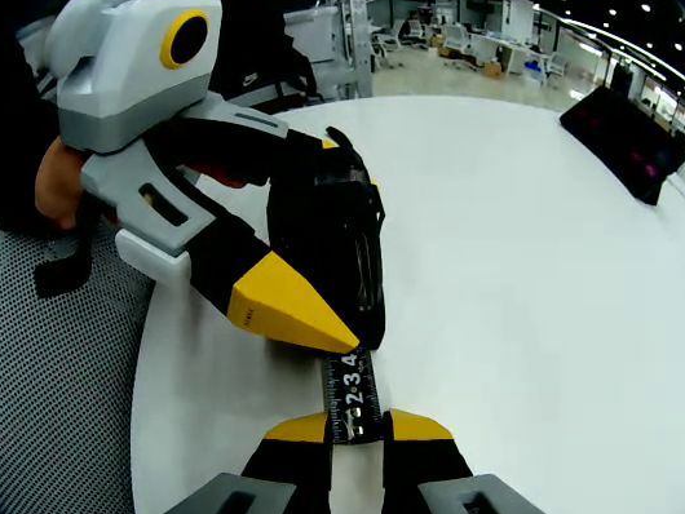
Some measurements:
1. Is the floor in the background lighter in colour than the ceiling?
Yes, it is lighter.
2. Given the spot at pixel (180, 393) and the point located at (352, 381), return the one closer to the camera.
the point located at (352, 381)
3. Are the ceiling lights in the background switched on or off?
The ceiling lights in the background are switched on.
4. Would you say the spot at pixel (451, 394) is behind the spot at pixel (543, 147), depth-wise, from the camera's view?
no
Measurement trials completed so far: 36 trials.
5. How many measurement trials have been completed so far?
36 trials
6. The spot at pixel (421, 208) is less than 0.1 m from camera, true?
no
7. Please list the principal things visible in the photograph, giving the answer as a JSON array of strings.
["white table", "black measuring tape with white numerals", "grey and black gripper with yellow tips", "grey mesh surface", "black bag", "office chairs", "desks", "ceiling lights"]
